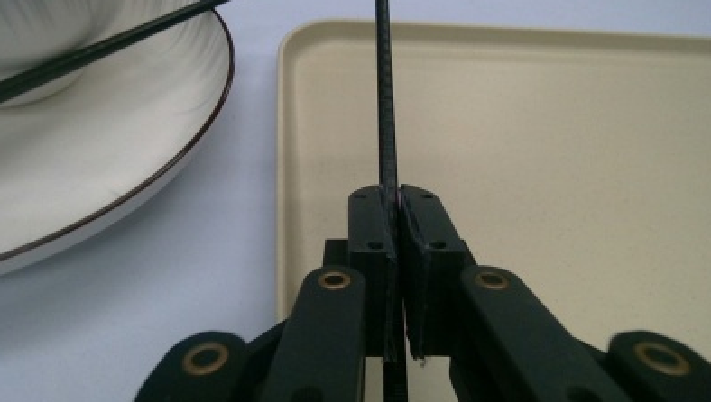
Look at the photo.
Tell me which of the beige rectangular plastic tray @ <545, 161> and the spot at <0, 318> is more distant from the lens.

It would be the beige rectangular plastic tray @ <545, 161>.

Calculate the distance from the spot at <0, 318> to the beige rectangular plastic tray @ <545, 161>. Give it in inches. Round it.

8in

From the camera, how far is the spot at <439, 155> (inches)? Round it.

The depth is 7in.

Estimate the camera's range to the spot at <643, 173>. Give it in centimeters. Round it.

18cm, roughly.

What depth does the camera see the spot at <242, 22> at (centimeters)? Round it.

22cm.

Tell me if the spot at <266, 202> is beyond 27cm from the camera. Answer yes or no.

No

